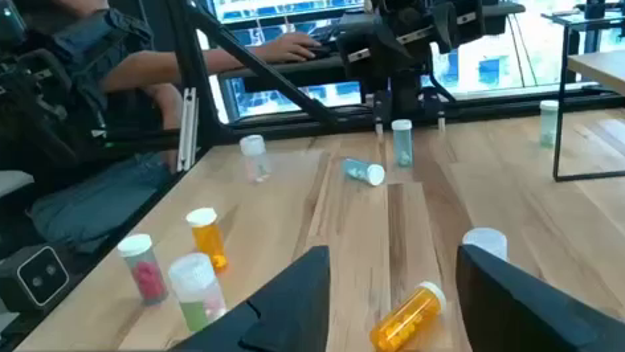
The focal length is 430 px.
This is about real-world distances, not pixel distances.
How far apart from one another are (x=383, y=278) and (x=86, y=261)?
0.327 metres

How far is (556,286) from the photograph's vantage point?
33.0 cm

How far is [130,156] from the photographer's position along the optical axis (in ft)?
2.825

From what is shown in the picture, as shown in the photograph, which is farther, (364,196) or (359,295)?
(364,196)

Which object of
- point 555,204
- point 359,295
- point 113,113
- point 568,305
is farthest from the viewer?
point 113,113

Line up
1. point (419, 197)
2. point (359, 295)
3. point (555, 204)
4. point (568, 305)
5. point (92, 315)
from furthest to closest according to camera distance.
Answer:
point (419, 197) > point (555, 204) > point (92, 315) > point (359, 295) > point (568, 305)

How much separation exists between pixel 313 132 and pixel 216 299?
0.473 metres

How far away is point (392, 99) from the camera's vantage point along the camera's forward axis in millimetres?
743

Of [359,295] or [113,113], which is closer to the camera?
[359,295]

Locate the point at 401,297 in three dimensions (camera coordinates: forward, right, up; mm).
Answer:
(352, 76, -102)

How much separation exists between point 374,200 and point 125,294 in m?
0.282

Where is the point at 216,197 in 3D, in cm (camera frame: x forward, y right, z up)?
(59.8, -12.8, -3.0)

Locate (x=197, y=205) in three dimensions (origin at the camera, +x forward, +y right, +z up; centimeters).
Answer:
(58.5, -14.9, -4.0)

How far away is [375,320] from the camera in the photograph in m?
0.332

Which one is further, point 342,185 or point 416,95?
point 416,95

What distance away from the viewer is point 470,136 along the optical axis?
0.660 metres

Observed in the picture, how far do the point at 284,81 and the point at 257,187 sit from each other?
0.768 feet

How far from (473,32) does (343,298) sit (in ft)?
1.259

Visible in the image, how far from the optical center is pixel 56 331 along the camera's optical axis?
1.277ft

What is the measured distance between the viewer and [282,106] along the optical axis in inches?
34.91

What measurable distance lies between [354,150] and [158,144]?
38.1 centimetres

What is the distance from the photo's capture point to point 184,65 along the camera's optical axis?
2.479 feet

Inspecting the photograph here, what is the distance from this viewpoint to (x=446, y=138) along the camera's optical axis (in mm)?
669
